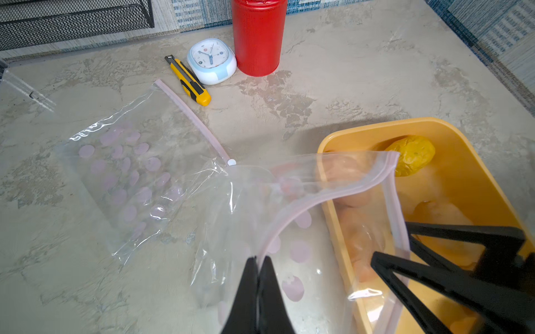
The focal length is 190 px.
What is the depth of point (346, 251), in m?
0.24
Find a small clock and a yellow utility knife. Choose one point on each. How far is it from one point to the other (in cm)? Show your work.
Small clock: pixel (210, 56), depth ≈ 40.7 cm
Yellow utility knife: pixel (196, 91), depth ≈ 39.1 cm
Offset in the image plane ≈ 8.1 cm
Depth offset = 40.7 - 39.1 = 1.6 cm
Total distance = √(offset in the image plane² + depth offset²) = √(8.1² + 1.6²) = 8.3 cm
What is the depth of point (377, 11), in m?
0.53
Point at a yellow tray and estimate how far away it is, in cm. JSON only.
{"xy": [456, 177], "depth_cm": 31.2}
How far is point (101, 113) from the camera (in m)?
0.39
